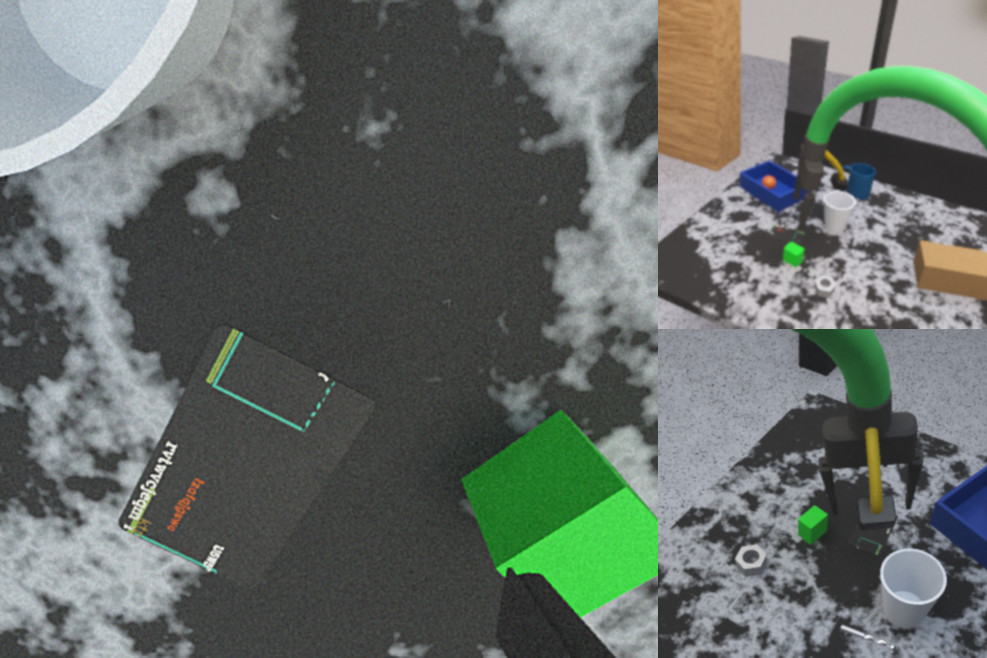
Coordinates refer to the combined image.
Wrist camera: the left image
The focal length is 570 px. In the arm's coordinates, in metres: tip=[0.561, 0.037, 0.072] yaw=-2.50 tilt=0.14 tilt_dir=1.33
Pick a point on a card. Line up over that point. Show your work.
Card: pixel (242, 457)
Going straight down, the gripper lands at: (276, 405)
Error right in the image ≈ -0.011 m
Error up in the image ≈ -0.019 m
Image right, in the arm's axes = (cos(yaw), sin(yaw)) = (cos(-2.50), sin(-2.50)) = (-0.801, -0.598)
Image up, in the arm's axes = (-sin(yaw), cos(yaw)) = (0.598, -0.801)
Move = error right × image right + error up × image up = -0.011 × (-0.801, -0.598) + (-0.019) × (0.598, -0.801) = (-0.003, 0.022) m
Goal = tip + move = (0.561, 0.037) + (-0.003, 0.022) = (0.558, 0.059) m
Length of the move = √((-0.003)² + 0.022²) = 0.022 m
Lined up already (within 0.02 m)? 0.022 ≥ 0.02, so no
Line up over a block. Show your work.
Block: pixel (569, 517)
Going straight down, the gripper lands at: (276, 405)
Error right in the image ≈ 0.074 m
Error up in the image ≈ -0.006 m
Image right, in the arm's axes = (cos(yaw), sin(yaw)) = (cos(-2.50), sin(-2.50)) = (-0.801, -0.598)
Image up, in the arm's axes = (-sin(yaw), cos(yaw)) = (0.598, -0.801)
Move = error right × image right + error up × image up = 0.074 × (-0.801, -0.598) + (-0.006) × (0.598, -0.801) = (-0.063, -0.039) m
Goal = tip + move = (0.561, 0.037) + (-0.063, -0.039) = (0.498, -0.002) m
Length of the move = √((-0.063)² + (-0.039)²) = 0.074 m
Lined up already (within 0.02 m)? 0.074 ≥ 0.02, so no
